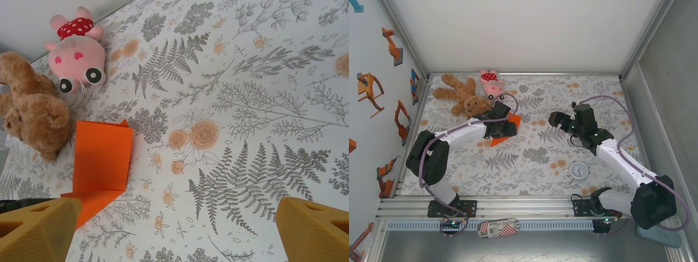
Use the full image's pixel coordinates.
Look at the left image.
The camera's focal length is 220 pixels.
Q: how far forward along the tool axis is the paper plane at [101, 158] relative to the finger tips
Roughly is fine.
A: roughly 20 cm
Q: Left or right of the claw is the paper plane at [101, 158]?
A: left
